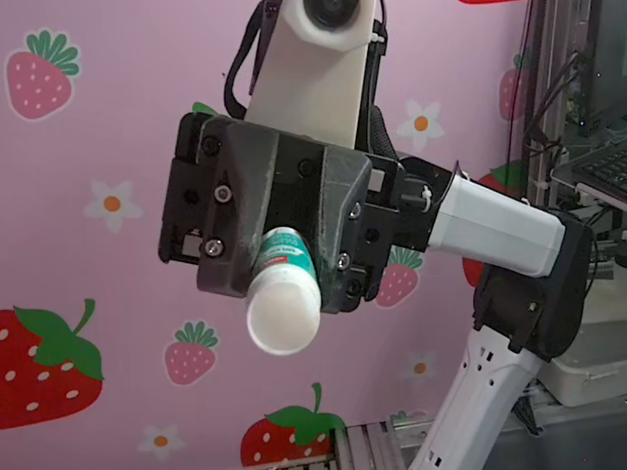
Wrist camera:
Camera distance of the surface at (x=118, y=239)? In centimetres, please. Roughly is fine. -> 73 centimetres
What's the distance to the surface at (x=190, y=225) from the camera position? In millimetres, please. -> 259 millimetres
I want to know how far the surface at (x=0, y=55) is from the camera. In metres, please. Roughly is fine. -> 0.65 metres
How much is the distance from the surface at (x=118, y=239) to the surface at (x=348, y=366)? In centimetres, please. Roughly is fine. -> 33 centimetres
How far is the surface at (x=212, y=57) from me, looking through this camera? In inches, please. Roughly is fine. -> 26 inches
